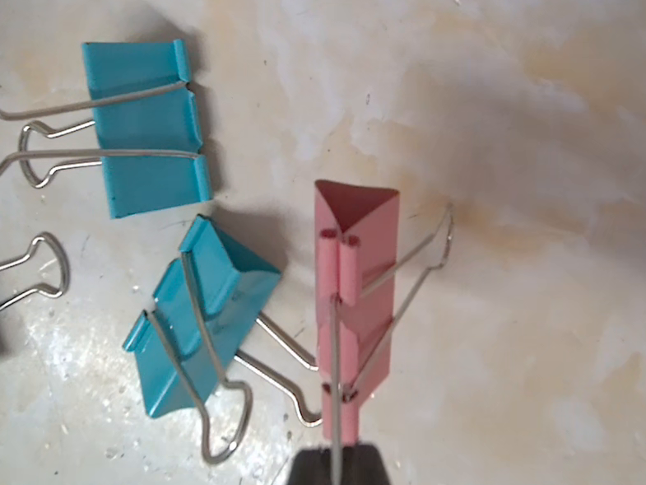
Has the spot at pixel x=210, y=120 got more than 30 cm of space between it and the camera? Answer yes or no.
no
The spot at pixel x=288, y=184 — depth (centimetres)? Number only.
18.2
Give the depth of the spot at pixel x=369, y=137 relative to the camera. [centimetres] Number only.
17.5
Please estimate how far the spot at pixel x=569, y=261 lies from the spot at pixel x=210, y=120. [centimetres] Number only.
12.2
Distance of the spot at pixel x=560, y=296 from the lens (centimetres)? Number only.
17.0
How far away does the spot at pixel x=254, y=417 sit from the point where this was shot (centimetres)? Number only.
19.4
